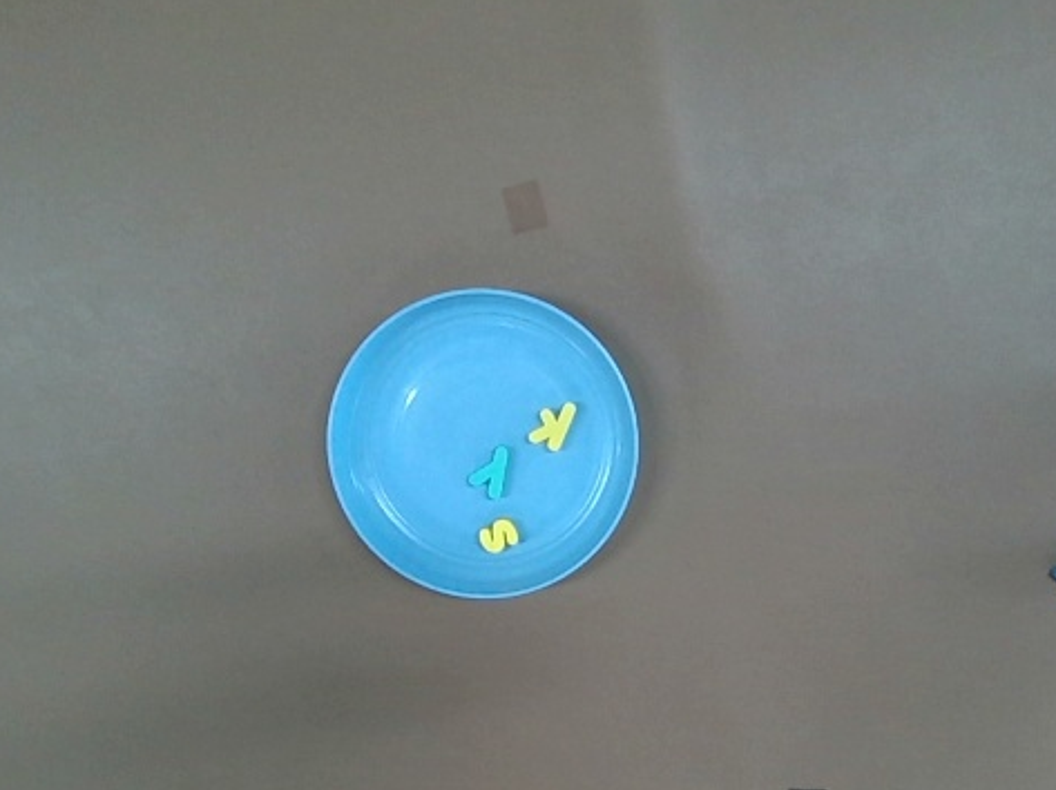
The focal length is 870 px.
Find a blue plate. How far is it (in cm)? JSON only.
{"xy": [394, 463], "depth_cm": 57.1}
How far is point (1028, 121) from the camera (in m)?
0.542
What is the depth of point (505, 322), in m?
0.554
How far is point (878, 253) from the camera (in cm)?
55.5
